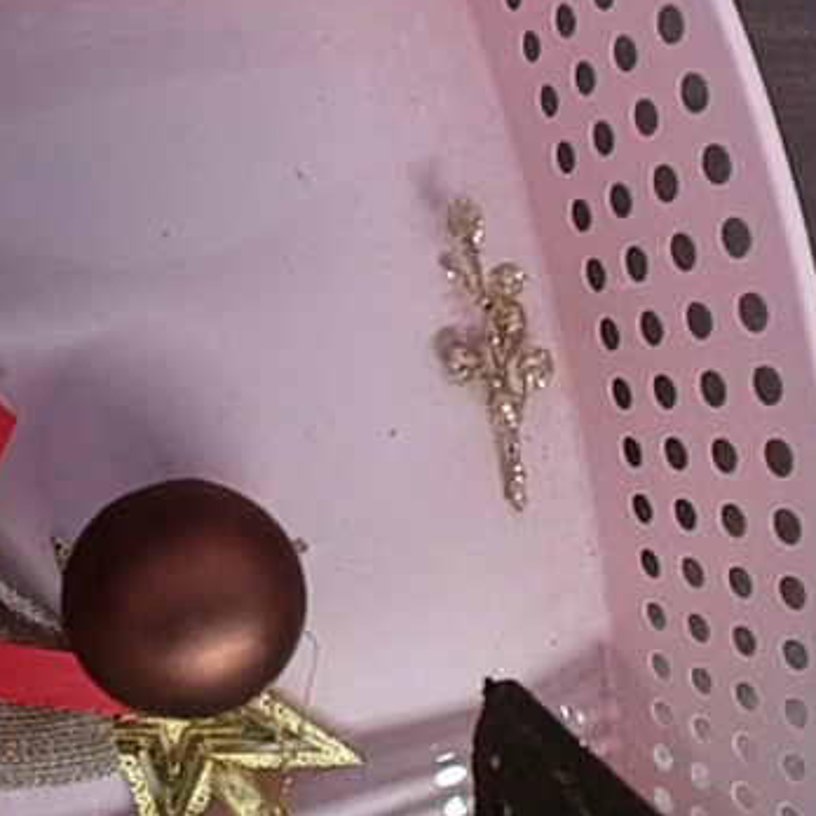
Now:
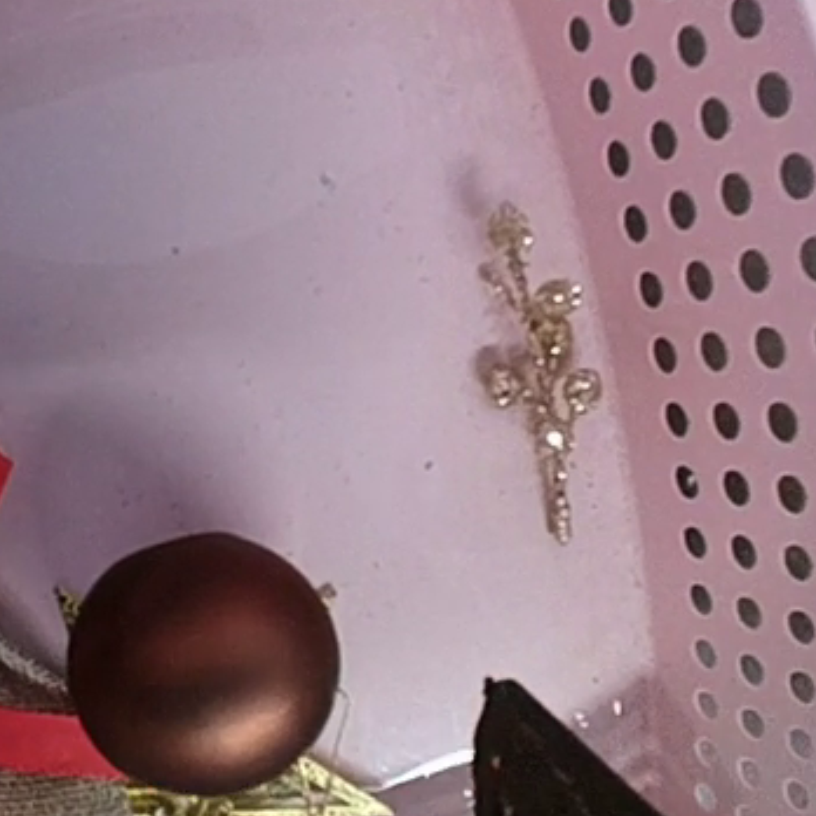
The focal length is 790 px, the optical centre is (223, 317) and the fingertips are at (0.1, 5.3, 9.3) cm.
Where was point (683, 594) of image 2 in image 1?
[634, 559]
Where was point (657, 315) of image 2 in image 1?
[602, 297]
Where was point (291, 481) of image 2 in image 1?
[268, 444]
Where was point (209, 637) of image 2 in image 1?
[187, 565]
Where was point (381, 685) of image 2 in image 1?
[350, 639]
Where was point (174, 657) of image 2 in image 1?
[156, 583]
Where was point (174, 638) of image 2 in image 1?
[157, 566]
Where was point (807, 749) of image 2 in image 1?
[753, 704]
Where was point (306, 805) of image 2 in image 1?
[279, 750]
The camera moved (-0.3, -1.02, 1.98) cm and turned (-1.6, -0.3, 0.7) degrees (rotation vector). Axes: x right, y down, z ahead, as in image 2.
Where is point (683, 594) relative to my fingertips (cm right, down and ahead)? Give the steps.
Same point in image 1: (634, 559)
Lens distortion: too large to triangulate
Depth by eye: about 15.9 cm
Right of the camera: about 11.0 cm
Down from the camera: about 6.6 cm
From the fingertips = (right, down, depth) - fingertips = (11.0, 6.6, 15.9) - (0.1, 5.3, 9.3) = (10.9, 1.3, 6.6) cm
Between the fingers? no
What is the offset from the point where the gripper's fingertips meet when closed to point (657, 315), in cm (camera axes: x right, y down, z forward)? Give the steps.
Same point in image 1: (602, 297)
Lens distortion: too large to triangulate
Depth by eye: about 15.6 cm
Right of the camera: about 9.5 cm
Down from the camera: about -0.1 cm
From the fingertips = (right, down, depth) - fingertips = (9.5, -0.1, 15.6) - (0.1, 5.3, 9.3) = (9.4, -5.4, 6.3) cm
Between the fingers? no
